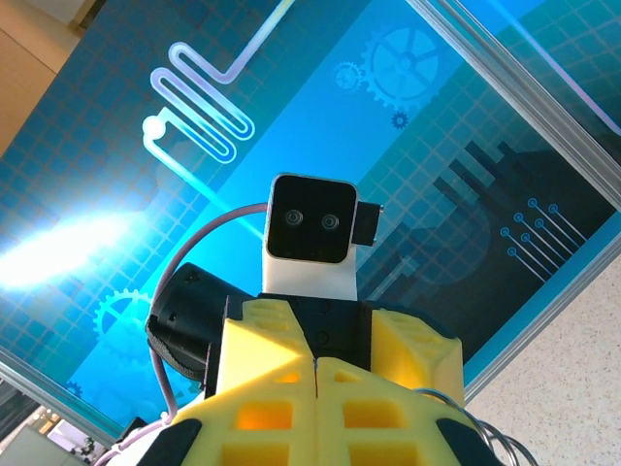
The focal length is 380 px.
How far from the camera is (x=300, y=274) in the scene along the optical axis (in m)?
0.198

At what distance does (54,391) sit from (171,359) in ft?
2.263

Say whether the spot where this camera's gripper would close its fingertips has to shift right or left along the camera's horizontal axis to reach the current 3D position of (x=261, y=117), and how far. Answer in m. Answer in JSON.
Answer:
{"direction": "left", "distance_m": 0.092}

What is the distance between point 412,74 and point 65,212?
2.249 feet

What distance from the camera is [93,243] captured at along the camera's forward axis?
28.26 inches

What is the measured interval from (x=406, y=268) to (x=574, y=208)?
341 millimetres

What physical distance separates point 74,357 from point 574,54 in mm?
1020

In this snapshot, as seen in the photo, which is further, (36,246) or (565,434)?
(36,246)

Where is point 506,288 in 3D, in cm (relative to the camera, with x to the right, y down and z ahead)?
(38.8, 10.3, 75.1)

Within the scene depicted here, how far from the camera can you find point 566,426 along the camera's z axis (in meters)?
0.518

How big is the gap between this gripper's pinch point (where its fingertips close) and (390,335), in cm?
5.8

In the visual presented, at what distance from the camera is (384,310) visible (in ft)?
0.557

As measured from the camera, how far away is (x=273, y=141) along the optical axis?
0.689 metres

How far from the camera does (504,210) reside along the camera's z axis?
28.37 inches

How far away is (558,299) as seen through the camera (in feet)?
2.293

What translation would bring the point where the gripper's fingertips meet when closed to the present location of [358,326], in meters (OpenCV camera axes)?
(0.021, 0.009, 0.093)

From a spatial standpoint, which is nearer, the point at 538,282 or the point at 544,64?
the point at 544,64

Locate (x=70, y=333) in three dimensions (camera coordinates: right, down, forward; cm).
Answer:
(-48.3, 19.3, 75.2)

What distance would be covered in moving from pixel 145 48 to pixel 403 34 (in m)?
0.448

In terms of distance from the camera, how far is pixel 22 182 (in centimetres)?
69.1

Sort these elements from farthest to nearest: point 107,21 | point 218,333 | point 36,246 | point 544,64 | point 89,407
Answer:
point 89,407 > point 36,246 > point 107,21 > point 544,64 > point 218,333

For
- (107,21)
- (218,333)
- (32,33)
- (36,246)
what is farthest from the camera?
(32,33)

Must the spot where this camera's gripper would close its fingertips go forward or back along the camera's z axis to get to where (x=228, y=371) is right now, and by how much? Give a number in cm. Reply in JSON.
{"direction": "forward", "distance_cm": 2.4}

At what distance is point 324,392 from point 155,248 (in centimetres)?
71.6

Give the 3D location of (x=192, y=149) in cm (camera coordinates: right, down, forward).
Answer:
(-21.7, -15.8, 68.8)

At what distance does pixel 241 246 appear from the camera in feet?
2.370
